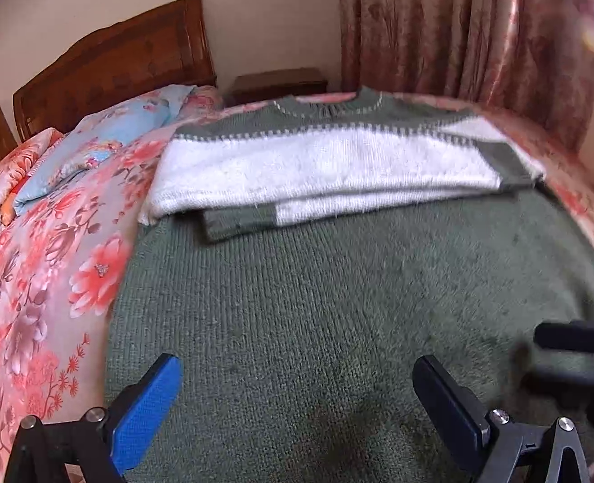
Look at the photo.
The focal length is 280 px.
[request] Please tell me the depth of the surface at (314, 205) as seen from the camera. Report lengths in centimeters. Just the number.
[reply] 19
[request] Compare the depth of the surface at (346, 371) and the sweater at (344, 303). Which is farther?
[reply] sweater at (344, 303)
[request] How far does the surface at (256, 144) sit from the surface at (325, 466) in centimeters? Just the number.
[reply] 25
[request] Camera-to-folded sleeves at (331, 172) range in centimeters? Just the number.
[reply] 20
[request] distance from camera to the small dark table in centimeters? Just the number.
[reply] 121
